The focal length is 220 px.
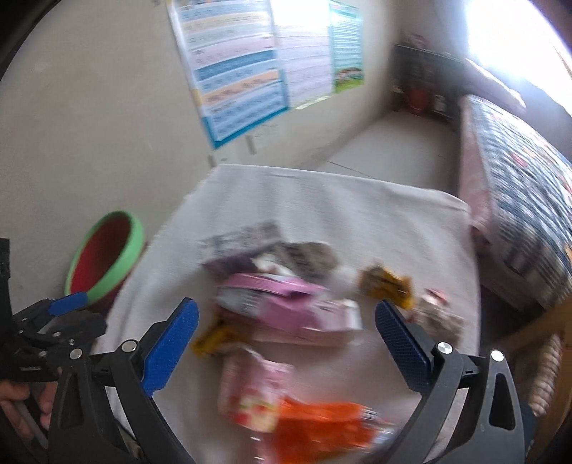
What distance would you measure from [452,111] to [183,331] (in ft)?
8.03

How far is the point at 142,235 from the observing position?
1.190 feet

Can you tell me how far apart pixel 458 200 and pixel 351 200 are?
0.21m

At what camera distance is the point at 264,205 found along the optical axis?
0.37 meters

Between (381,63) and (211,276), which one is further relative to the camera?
(381,63)

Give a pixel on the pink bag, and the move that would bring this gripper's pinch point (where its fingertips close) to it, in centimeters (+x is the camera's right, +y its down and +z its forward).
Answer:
(286,307), offset (-0.1, 1.2, 2.6)

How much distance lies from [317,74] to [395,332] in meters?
1.12

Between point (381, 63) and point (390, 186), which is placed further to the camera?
point (381, 63)

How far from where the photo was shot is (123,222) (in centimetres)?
38.9

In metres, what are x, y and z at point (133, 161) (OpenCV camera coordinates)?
(-0.421, -0.219, 0.467)

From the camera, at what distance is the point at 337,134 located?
3.941ft

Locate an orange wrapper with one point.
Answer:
(322, 432)

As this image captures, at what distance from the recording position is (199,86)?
0.50 m

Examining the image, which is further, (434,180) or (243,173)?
(434,180)

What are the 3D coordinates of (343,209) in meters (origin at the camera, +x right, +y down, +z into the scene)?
(0.091, -0.051, 0.343)

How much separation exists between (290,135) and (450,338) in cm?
95.9

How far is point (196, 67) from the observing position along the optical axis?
44.9 cm

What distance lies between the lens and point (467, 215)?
28.9 centimetres

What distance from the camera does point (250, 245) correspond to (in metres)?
0.26
